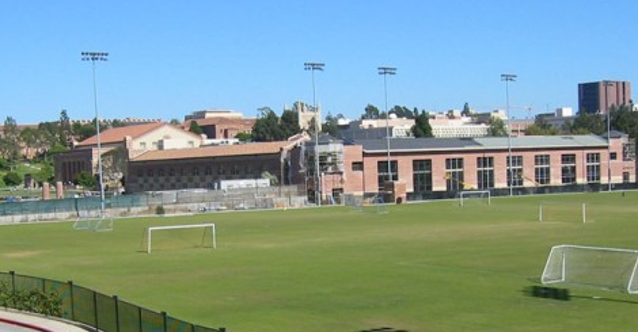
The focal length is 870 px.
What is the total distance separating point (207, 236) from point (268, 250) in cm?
1191

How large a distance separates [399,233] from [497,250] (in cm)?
1450

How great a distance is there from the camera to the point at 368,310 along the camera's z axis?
31695 mm

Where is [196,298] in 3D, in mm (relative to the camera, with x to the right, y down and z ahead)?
(-5063, 5482, 35662)

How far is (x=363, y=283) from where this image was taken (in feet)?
126

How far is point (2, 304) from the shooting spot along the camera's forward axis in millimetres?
35337

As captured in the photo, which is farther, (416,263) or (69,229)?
(69,229)

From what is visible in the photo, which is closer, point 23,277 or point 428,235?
point 23,277

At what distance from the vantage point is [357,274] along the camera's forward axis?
137ft

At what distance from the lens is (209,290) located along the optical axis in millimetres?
37858

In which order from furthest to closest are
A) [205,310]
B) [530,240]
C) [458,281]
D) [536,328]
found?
[530,240] > [458,281] > [205,310] > [536,328]

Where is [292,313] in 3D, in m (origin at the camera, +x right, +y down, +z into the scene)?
(-0.96, 5.37, 31.45)

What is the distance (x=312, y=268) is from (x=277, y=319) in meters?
14.0

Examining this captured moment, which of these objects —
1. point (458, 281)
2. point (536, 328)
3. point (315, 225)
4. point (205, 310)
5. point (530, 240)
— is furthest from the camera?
point (315, 225)

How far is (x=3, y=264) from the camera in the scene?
49.9m

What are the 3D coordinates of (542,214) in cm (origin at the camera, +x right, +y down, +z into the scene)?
(2000, 439, 7844)

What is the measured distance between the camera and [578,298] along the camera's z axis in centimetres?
3339

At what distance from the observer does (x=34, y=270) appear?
153 ft

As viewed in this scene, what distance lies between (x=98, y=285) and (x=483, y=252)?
21.6 m

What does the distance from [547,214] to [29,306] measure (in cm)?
5585

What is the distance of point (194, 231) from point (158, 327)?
45.2 meters

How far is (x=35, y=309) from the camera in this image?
1325 inches

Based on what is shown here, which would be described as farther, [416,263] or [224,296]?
[416,263]
